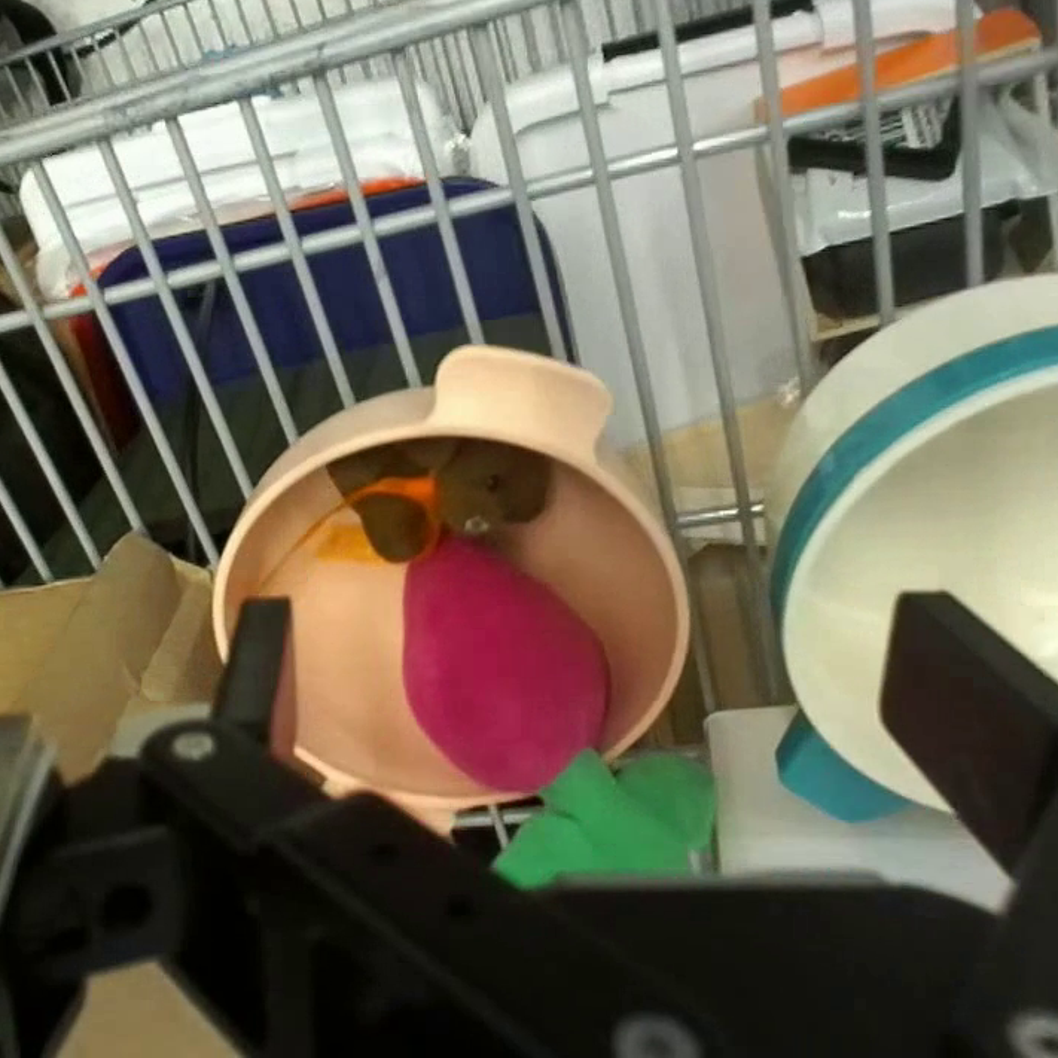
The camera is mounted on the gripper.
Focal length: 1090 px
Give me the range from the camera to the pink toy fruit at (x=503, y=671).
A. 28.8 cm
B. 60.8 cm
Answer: A.
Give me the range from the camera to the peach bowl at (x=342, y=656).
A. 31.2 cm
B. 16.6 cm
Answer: A.
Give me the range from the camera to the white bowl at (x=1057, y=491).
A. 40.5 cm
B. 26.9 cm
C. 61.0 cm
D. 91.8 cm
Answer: B.
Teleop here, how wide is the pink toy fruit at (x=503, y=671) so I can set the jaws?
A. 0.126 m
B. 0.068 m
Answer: B.
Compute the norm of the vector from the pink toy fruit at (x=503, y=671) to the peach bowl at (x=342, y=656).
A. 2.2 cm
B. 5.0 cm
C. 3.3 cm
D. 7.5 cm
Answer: B.
